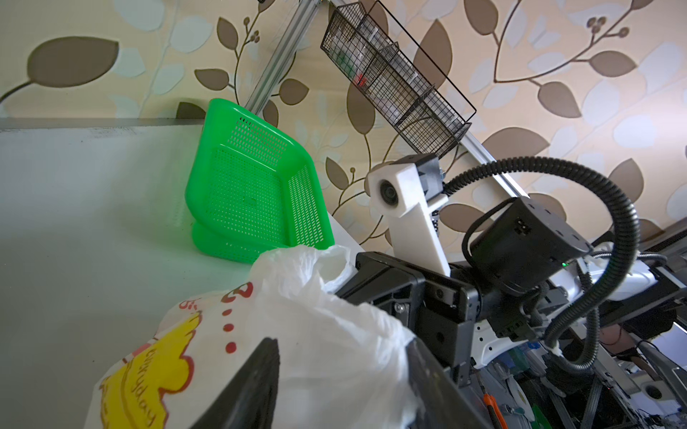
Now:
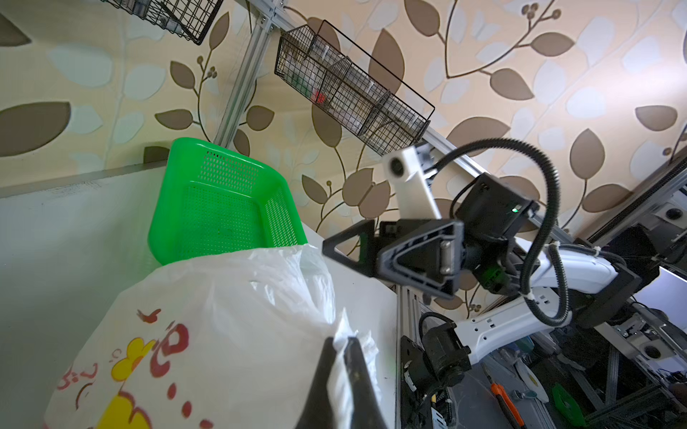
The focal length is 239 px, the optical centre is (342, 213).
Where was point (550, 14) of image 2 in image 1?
[617, 32]
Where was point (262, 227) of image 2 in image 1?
[283, 202]
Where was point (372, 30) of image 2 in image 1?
[425, 18]
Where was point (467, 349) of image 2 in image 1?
[472, 360]
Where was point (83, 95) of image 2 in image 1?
[132, 38]
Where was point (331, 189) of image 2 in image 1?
[354, 176]
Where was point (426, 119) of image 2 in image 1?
[465, 121]
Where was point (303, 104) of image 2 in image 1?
[340, 85]
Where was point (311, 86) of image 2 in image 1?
[357, 67]
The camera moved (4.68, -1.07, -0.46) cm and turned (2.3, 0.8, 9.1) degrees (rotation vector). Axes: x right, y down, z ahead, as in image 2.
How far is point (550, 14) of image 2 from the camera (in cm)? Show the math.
Same point in image 1: (617, 32)
Lens distortion: small, but non-square pixels can throw off triangulation
Depth by eye ≈ 53.0 cm
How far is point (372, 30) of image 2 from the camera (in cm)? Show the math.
Same point in image 1: (425, 18)
Lens distortion: small, but non-square pixels can throw off triangulation
Depth by eye ≈ 60.8 cm
